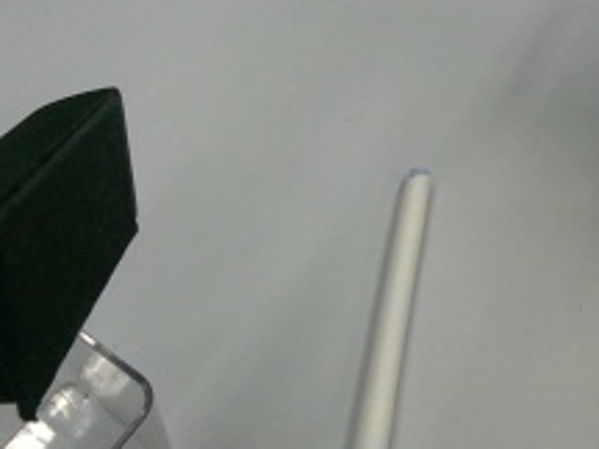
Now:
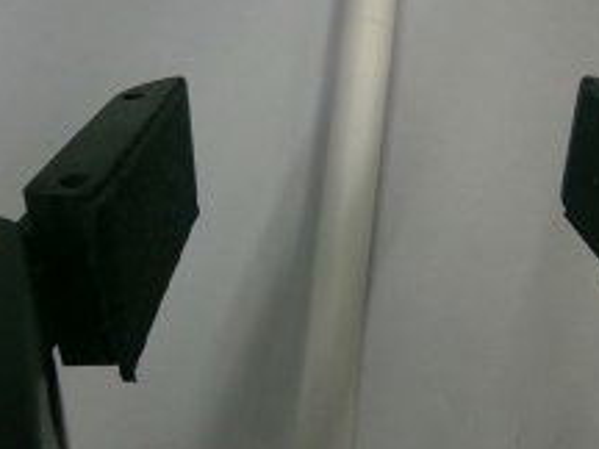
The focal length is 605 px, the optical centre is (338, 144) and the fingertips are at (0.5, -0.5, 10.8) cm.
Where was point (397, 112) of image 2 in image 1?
[425, 269]
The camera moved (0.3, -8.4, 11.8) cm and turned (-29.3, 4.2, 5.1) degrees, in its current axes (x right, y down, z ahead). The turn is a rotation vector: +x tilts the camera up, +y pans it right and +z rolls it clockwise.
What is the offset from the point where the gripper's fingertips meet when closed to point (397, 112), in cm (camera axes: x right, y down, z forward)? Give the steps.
In image 1: (425, 269)
Lens distortion: small
Corrected for the turn = (425, 269) rotated by (29.3, -4.2, -5.1) degrees = (378, -54)
Shift in y = -54 − 112 = -166 px
Pixels from centre = -54 − 144 = -198 px
Depth = (focal length × move down − pixels from centre × move ahead) / shift = (605 × (-8.4) − (-198) × 11.8) / (-166) = (-5082 − (-2336.4)) / (-166) = -2745.6 / (-166) = 16.5 cm
Right of the camera = (x − centre x) × depth / focal length = (397 − 338) × 16.5 / 605 = 1.6 cm
Down from the camera = (y − centre y) × depth / focal length = (112 − 144) × 16.5 / 605 = -0.9 cm
Offset = (right, down, depth) − fingertips = (1.6, -0.9, 16.5) − (0.5, -0.5, 10.8) = (1.1, -0.4, 5.7) cm
Between the fingers? no
